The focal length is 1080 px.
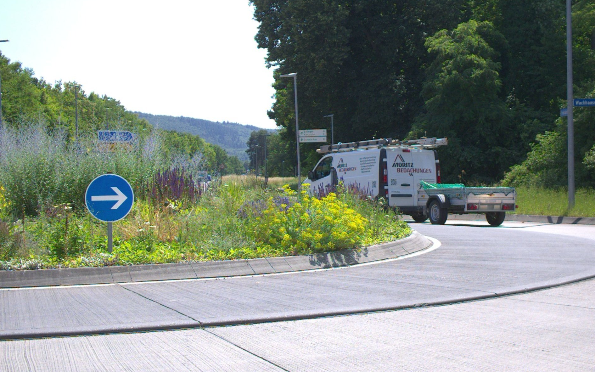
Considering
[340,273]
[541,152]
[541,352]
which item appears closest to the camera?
[541,352]

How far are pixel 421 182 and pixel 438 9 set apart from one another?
32.4 m

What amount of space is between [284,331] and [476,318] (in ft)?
6.21

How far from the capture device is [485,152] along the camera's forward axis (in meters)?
51.1

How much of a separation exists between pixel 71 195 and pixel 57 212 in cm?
137

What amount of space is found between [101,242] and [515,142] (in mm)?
41151

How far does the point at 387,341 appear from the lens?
346 inches

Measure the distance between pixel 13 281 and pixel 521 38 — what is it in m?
49.7

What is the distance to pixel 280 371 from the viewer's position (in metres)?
7.59

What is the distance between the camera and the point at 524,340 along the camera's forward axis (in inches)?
346

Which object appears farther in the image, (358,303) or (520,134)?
(520,134)

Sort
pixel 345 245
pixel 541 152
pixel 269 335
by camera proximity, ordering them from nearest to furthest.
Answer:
pixel 269 335
pixel 345 245
pixel 541 152

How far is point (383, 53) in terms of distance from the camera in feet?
202

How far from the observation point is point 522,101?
62875mm

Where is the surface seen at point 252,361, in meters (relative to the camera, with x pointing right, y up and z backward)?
(-0.33, -1.29, -7.97)

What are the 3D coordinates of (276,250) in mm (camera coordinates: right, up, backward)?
(-272, -817, -13741)

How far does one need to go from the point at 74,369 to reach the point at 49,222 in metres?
6.48

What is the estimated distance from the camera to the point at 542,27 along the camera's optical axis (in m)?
57.7

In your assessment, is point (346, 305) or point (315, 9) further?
point (315, 9)

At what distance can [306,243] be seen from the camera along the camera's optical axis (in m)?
13.9

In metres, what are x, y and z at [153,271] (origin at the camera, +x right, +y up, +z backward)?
(-1.64, -0.97, -12.33)

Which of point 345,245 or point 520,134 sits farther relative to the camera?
point 520,134

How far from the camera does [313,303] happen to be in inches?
412
